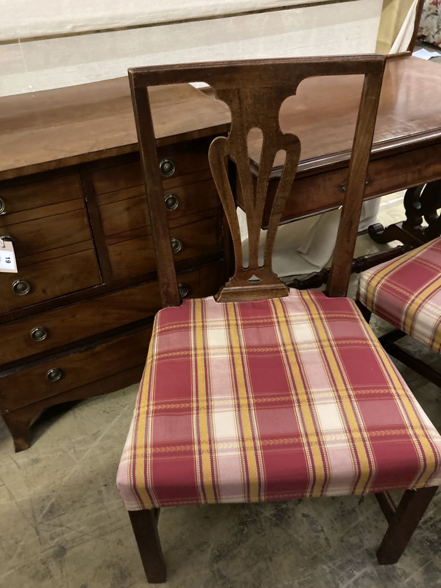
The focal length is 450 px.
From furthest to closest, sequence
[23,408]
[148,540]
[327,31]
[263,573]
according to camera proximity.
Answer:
[327,31], [23,408], [263,573], [148,540]

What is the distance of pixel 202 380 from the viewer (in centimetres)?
99

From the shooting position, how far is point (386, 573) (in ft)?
3.94

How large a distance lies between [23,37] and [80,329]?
88 centimetres

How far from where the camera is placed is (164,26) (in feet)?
4.87

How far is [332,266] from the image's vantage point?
1.18m

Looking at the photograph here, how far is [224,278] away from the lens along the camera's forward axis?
1.48 metres

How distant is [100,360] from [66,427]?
316mm

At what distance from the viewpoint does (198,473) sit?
33.4 inches

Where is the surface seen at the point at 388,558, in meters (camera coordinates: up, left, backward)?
(-0.70, -0.44, -1.19)

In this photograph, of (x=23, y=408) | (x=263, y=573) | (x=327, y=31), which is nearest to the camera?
(x=263, y=573)

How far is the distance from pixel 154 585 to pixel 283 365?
0.71 metres

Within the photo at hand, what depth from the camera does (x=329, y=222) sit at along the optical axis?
2070mm

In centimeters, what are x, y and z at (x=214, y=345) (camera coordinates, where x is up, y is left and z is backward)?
(-12, 2, -107)

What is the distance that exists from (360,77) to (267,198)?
0.78 metres

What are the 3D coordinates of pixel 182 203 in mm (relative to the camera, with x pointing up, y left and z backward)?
(252, 104, -1247)

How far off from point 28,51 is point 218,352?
1.10m

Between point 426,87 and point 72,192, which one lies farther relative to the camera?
point 426,87

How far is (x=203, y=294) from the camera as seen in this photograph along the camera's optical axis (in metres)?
1.51

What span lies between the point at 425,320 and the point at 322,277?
29.2 inches

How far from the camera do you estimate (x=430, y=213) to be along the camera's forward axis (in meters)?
2.04

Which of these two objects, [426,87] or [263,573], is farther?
[426,87]

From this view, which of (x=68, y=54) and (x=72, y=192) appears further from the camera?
(x=68, y=54)
